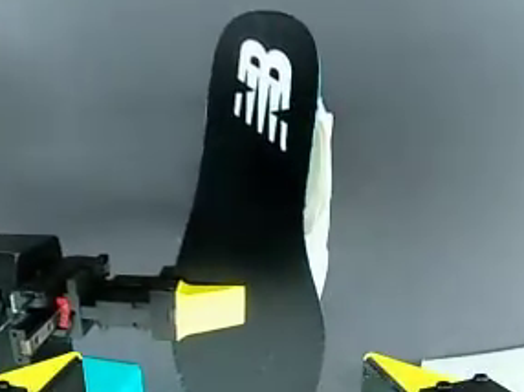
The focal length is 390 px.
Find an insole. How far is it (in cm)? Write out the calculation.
Location: (251, 374)
Edge pixels: (185, 230), (303, 230)
Span in pixels = 303 - 185 = 118 px
Real span ≈ 6.2 cm
Distance = focal length * real span / span in pixels = 390 * 6.2 / 118 = 20.5 cm
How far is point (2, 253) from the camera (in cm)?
17.6
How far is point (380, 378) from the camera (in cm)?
9.6
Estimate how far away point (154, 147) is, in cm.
48.6
